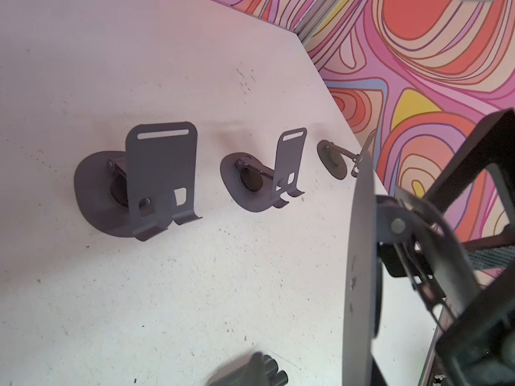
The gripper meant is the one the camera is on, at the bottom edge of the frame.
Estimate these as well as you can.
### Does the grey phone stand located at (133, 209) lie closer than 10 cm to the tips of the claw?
no

